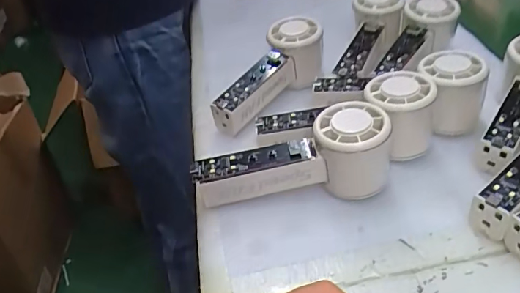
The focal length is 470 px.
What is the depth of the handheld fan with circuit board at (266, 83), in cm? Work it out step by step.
Edges: (316, 21), (227, 135)
Physical size ~ 15.0 cm
Size in the image = sqrt((316 - 227)**2 + (135 - 21)**2) = 145 px
Distance from the camera = focal length * physical size / size in the image = 470 * 15.0 / 145 = 48.6 cm
